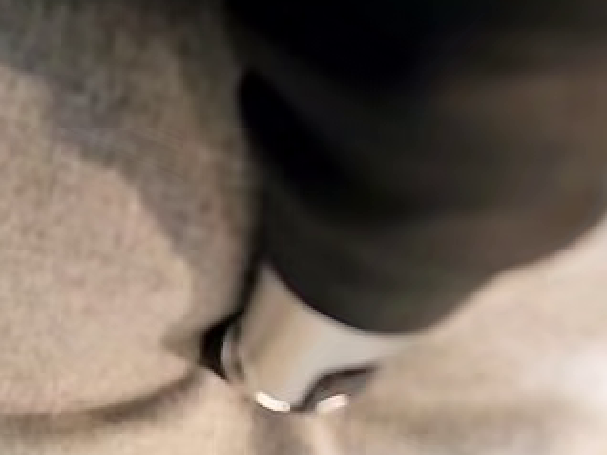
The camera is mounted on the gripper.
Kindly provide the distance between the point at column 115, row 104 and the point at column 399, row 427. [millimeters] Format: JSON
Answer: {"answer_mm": 84}
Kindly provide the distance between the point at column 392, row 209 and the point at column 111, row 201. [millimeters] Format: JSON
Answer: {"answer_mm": 43}
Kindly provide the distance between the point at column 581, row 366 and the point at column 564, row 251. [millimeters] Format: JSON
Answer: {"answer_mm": 32}
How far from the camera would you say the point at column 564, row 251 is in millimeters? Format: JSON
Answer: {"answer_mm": 95}
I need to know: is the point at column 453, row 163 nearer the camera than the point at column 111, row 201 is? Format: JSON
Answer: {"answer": true}
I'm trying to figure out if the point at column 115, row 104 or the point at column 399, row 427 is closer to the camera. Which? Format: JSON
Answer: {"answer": "point at column 115, row 104"}
